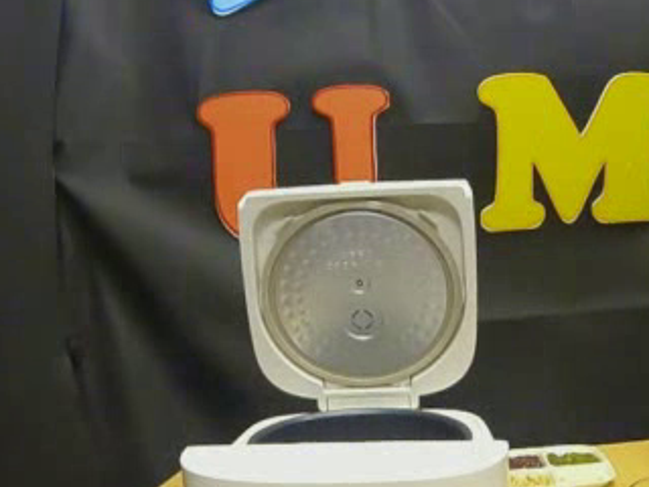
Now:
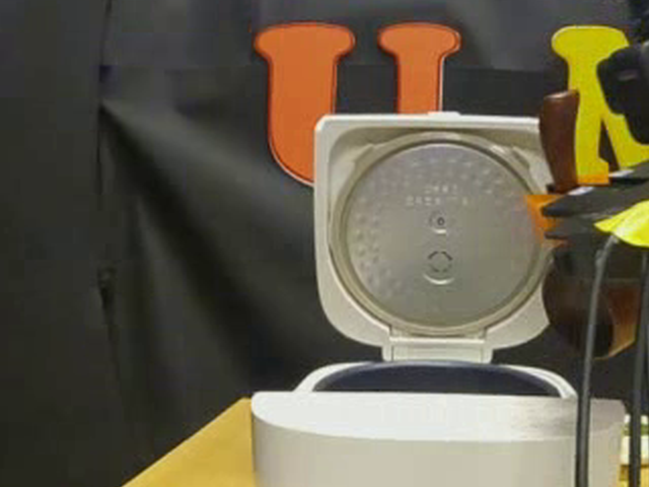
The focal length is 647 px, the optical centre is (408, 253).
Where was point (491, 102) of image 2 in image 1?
[422, 157]
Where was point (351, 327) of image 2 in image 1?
[287, 383]
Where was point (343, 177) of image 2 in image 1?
[268, 247]
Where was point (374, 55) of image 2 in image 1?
[309, 119]
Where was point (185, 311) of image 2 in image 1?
[150, 369]
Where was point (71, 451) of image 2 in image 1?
out of view
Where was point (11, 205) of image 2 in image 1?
out of view
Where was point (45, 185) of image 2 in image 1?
[9, 256]
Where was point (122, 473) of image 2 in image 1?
out of view
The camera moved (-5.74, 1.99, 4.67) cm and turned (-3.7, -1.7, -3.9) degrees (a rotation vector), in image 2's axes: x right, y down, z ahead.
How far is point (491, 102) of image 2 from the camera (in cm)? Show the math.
In image 1: (422, 157)
Lens distortion: too large to triangulate
Estimated depth ≈ 93.2 cm
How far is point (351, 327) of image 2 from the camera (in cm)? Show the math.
In image 1: (287, 383)
Lens distortion: too large to triangulate
Estimated depth ≈ 59.3 cm
